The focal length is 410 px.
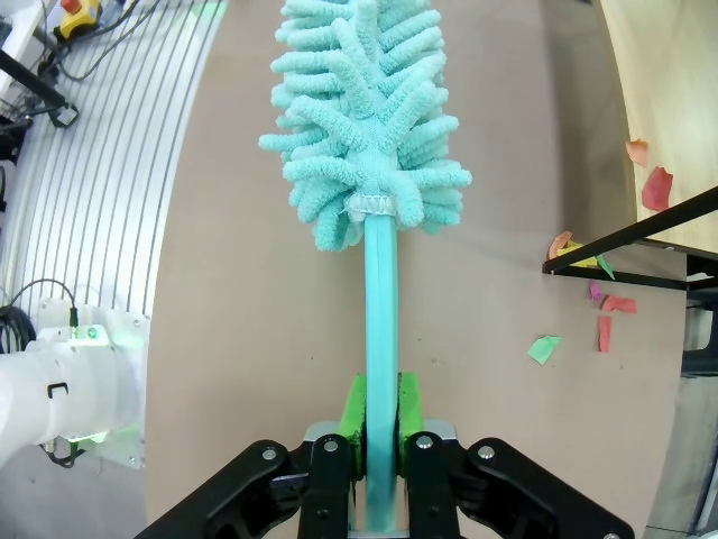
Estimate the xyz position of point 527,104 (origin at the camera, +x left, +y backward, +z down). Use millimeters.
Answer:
(-184, -368, -181)

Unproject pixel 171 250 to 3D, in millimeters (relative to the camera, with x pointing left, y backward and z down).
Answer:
(199, -428, -34)

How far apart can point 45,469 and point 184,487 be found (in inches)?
30.32

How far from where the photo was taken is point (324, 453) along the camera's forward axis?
0.337 feet

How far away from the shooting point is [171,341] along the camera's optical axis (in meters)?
0.419

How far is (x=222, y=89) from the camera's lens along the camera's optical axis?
0.437m

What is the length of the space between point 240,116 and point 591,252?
1.250 feet

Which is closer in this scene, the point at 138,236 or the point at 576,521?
the point at 576,521

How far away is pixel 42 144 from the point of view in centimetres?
59.6

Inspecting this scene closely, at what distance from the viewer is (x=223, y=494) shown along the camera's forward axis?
0.283ft

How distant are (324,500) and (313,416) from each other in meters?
0.308

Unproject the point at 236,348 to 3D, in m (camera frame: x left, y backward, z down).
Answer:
(0.115, -0.403, 0.069)

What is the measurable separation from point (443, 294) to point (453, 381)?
80mm

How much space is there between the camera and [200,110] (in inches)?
17.27

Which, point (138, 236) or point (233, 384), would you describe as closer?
point (233, 384)

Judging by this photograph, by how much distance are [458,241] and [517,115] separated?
0.491 ft

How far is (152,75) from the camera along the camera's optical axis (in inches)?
23.18

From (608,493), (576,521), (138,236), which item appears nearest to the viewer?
(576,521)

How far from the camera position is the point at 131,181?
1.964ft

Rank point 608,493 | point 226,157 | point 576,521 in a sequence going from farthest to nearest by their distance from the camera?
point 226,157 → point 608,493 → point 576,521

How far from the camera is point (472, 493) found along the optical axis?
0.311 ft

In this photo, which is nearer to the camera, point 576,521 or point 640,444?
point 576,521

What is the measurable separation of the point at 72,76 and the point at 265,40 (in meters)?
0.496
